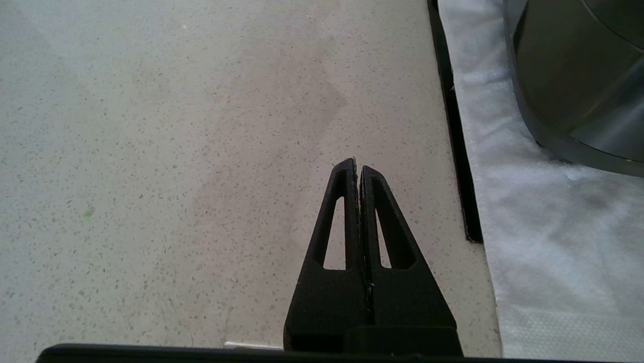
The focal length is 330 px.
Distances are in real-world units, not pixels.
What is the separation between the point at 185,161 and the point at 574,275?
38.1 cm

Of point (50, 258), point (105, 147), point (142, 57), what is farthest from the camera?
point (142, 57)

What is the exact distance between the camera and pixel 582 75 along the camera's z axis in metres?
0.25

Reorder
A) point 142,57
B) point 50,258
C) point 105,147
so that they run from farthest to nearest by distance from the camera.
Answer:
point 142,57 → point 105,147 → point 50,258

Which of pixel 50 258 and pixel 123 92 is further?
pixel 123 92

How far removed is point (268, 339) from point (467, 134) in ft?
0.95

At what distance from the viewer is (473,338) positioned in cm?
26.2

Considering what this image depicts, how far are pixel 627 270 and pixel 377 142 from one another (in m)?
0.25

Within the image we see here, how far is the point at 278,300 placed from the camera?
0.27 metres

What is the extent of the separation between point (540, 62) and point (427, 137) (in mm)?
124

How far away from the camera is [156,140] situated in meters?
0.35

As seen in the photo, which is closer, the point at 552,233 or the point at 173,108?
the point at 552,233

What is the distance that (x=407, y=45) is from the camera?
0.46 meters

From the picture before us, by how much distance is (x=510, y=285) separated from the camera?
283mm

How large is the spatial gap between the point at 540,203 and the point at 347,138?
0.664ft

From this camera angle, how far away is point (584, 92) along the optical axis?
0.26m

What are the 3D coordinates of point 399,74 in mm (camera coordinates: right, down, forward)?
(99, -143, 422)

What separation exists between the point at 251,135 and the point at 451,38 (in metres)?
0.30

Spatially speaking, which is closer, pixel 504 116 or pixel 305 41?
pixel 504 116

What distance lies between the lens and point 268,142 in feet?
1.17

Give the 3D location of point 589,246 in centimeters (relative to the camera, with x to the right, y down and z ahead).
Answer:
(24.2, 5.5, 29.5)

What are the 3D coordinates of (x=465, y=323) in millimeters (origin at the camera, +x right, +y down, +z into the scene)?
(116, 113, 267)

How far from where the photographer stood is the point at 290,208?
0.32 meters
